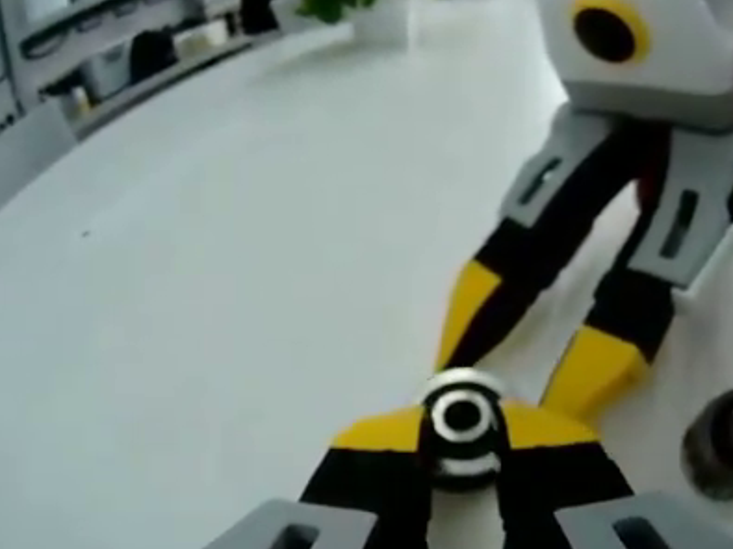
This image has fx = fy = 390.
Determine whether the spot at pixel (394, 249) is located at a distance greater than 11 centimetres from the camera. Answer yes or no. yes
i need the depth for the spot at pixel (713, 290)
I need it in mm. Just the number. 143
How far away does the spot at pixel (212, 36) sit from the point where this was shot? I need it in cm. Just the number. 199.5
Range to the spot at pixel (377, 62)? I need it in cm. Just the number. 58.3
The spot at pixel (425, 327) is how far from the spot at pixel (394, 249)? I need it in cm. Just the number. 6.1
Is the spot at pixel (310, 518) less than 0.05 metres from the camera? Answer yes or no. no
